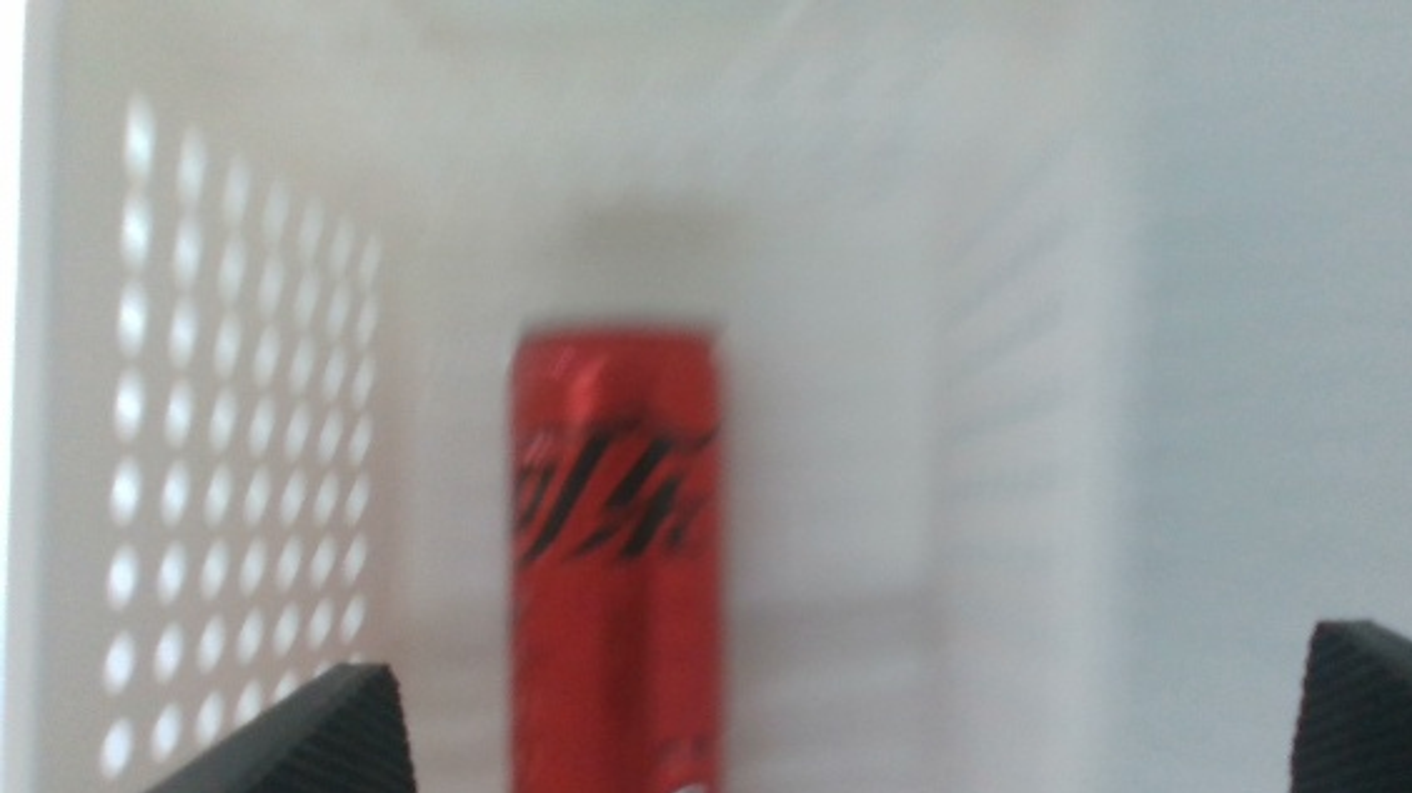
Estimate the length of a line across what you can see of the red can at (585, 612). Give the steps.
Real size ≈ 4.9 cm
Opposite edges: (511, 612), (722, 612)
Size in the image = 722 - 511 = 211 px
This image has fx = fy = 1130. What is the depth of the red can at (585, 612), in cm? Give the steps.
Depth = focal length · real size / size in the image = 1130 · 4.9 / 211 = 26.2 cm
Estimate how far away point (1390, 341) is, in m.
0.34
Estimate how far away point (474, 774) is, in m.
0.32
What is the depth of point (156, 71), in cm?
20.9
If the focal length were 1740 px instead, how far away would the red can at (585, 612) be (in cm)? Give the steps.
Depth = focal length · real size / size in the image = 1740 · 4.9 / 211 = 40.4 cm
